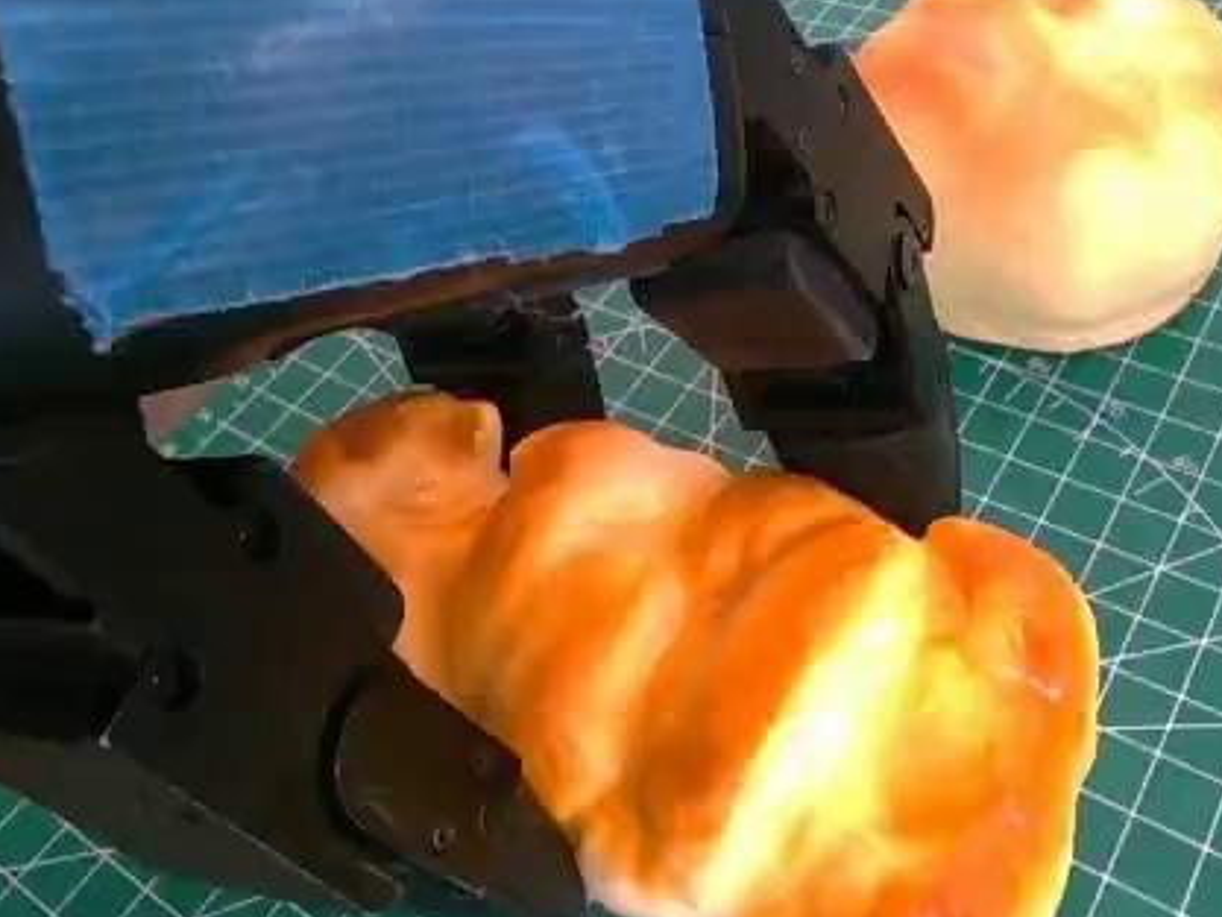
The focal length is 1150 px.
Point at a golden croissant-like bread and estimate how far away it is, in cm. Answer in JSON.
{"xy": [801, 722], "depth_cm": 11.3}
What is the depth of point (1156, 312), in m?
0.196
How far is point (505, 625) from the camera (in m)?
0.122
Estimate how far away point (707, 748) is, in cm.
11.3
